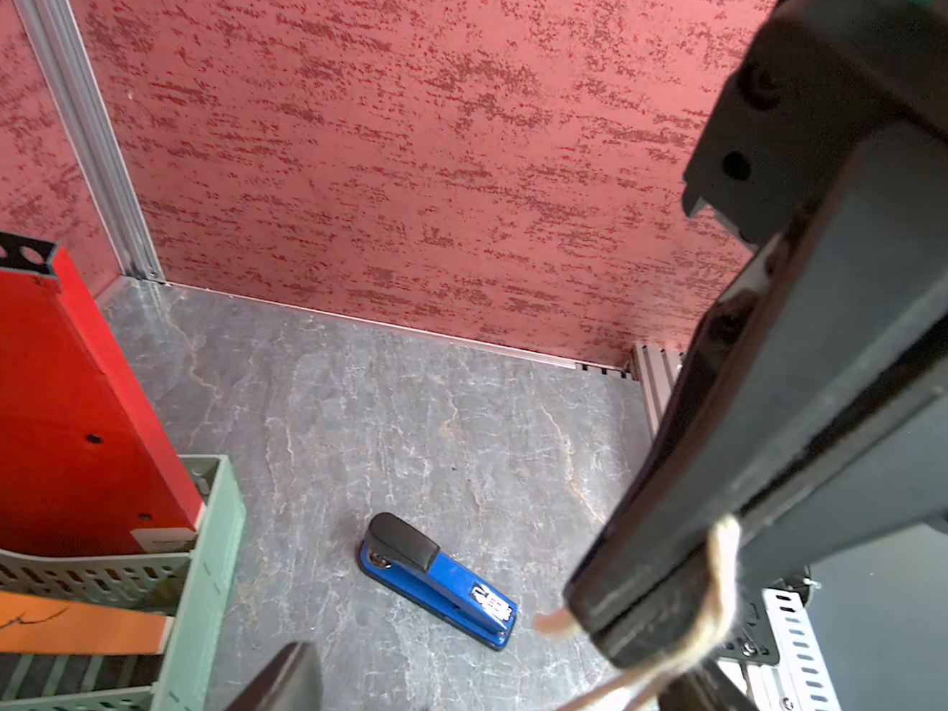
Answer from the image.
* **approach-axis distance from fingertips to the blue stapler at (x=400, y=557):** 9.6 inches
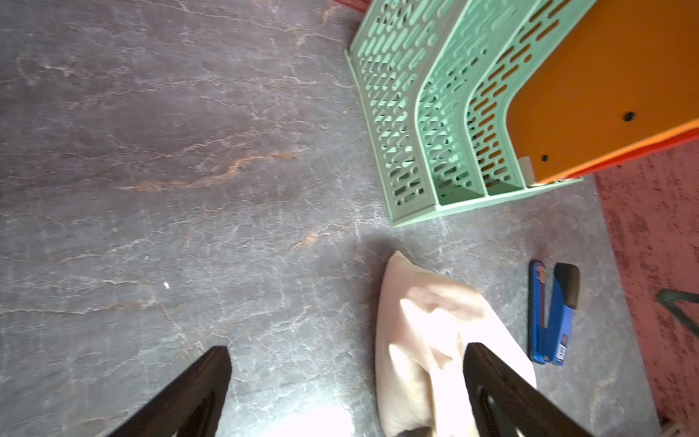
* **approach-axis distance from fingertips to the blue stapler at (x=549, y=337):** 7.7 inches
